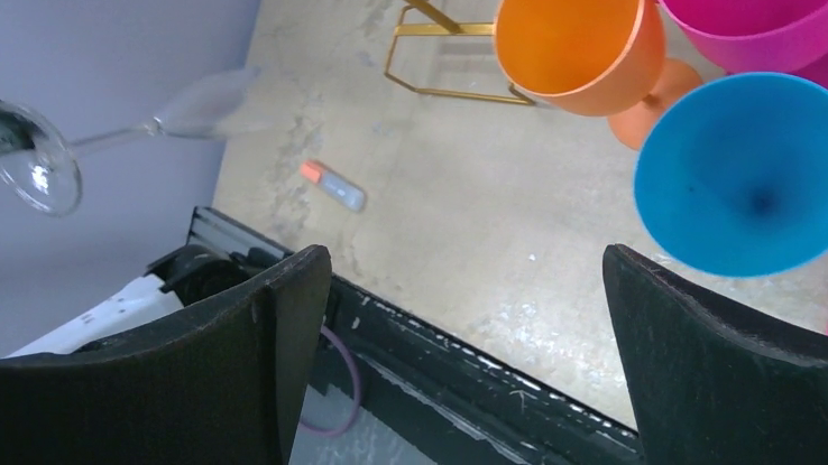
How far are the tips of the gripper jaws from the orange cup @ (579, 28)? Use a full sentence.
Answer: The separation between the fingertips and the orange cup @ (579, 28) measures 206 millimeters.
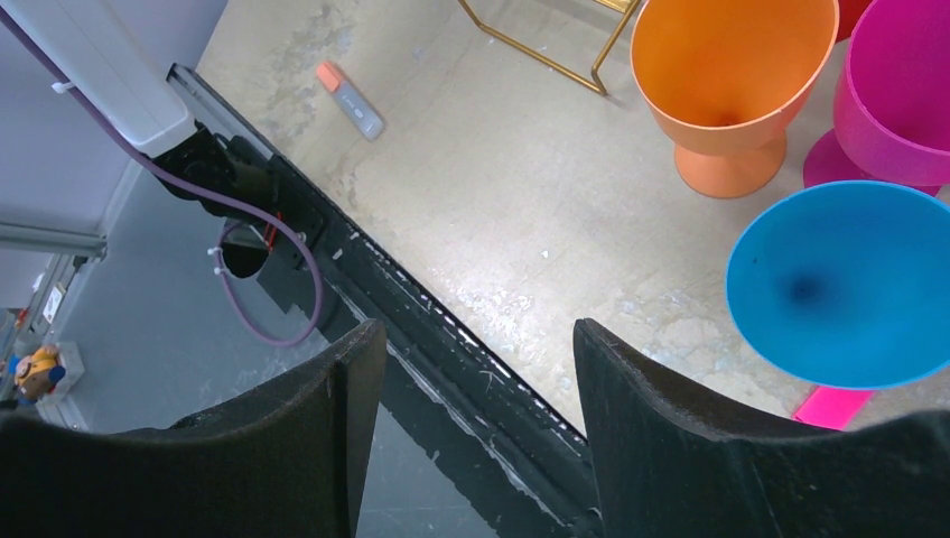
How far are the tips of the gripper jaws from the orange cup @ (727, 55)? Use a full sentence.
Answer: The separation between the fingertips and the orange cup @ (727, 55) measures 229 millimeters.
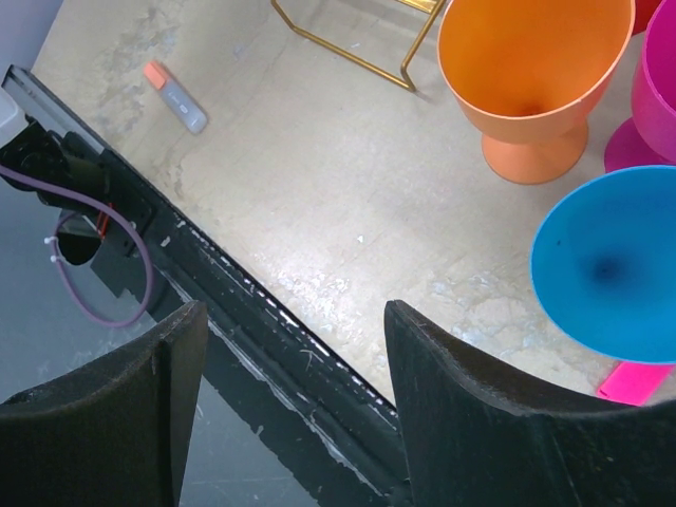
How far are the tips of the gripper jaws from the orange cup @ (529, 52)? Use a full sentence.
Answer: The separation between the fingertips and the orange cup @ (529, 52) measures 230 millimeters.
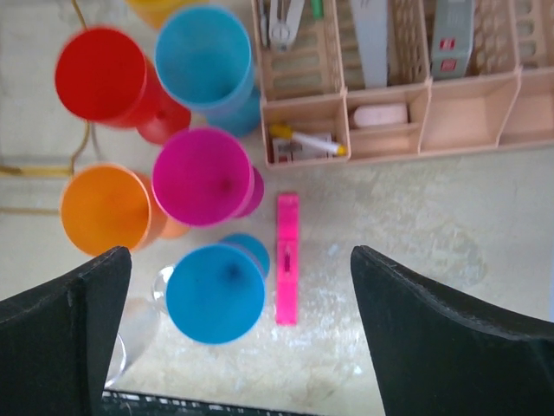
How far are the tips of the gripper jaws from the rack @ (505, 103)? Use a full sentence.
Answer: The separation between the fingertips and the rack @ (505, 103) measures 363 millimeters.
